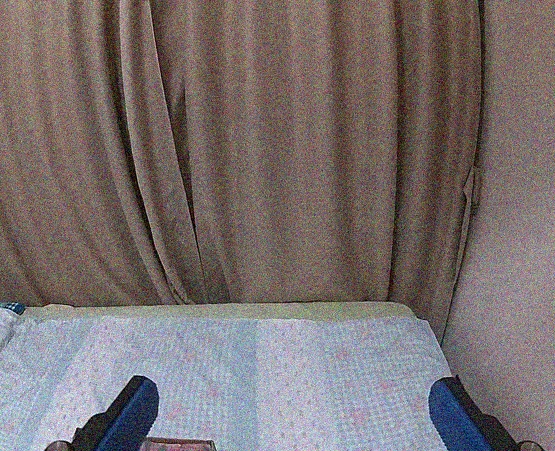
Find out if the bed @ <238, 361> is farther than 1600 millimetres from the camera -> no
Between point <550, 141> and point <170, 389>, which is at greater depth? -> point <170, 389>
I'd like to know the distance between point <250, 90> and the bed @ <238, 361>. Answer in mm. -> 718 millimetres
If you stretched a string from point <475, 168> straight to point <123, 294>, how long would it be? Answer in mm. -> 1226 millimetres
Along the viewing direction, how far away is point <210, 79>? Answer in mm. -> 838 millimetres
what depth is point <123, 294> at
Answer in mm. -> 1045 millimetres
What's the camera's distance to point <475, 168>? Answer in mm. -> 821 millimetres
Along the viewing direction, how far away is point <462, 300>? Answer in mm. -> 914 millimetres
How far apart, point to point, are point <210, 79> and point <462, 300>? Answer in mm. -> 1023 millimetres
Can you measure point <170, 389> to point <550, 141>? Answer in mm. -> 1101 millimetres
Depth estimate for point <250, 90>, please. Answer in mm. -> 815 millimetres
